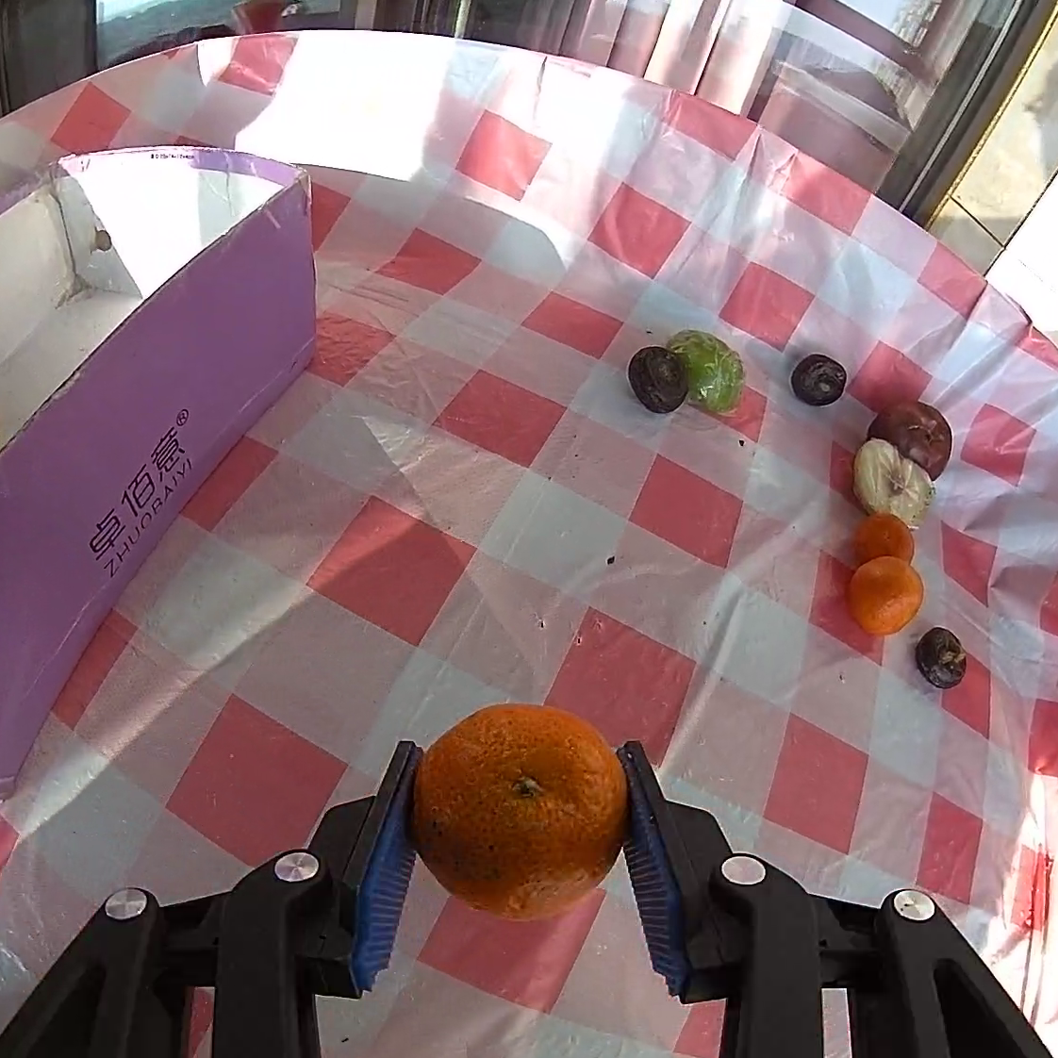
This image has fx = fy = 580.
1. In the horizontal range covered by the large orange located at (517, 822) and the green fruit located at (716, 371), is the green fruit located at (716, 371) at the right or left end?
Right.
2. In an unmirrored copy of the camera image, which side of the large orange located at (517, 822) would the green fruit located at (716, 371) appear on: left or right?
Right.
